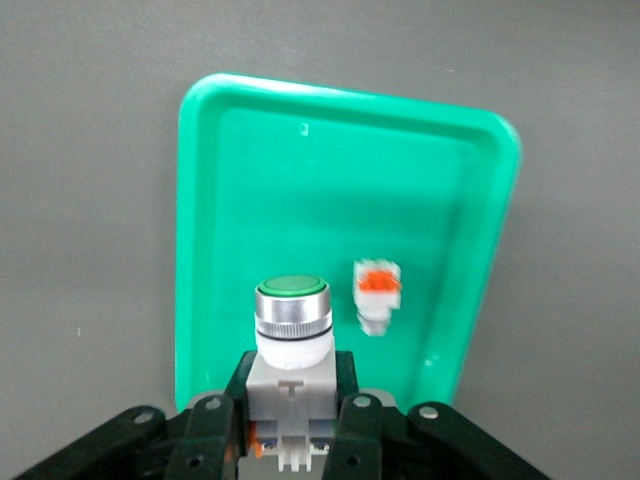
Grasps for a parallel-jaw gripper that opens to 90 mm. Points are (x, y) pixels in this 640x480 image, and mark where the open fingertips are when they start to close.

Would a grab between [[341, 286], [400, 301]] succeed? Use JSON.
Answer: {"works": true}

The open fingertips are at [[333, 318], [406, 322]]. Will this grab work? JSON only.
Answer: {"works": true}

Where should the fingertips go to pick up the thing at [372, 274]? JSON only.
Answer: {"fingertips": [[341, 291], [404, 292]]}

